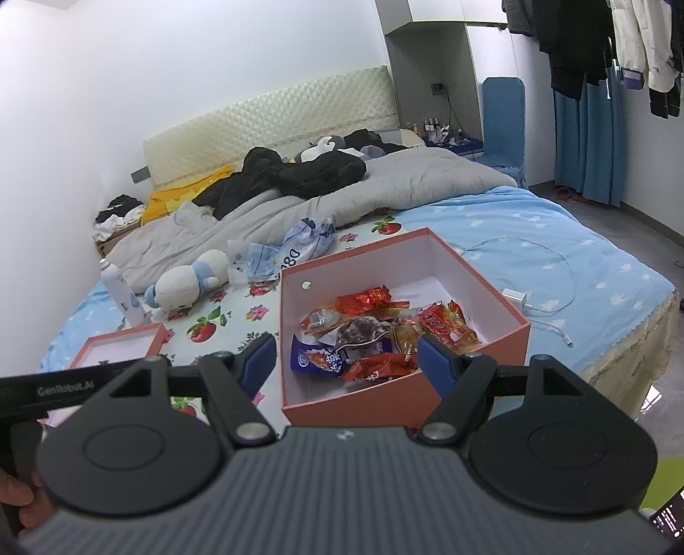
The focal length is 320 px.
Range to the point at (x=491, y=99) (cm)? 156.5
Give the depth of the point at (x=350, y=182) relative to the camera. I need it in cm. 109.7
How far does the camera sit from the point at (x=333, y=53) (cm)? 183.3
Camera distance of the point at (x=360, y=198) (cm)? 94.3
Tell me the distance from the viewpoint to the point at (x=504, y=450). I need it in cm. 4.7
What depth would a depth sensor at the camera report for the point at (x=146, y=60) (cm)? 158.9
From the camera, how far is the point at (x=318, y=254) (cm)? 81.4
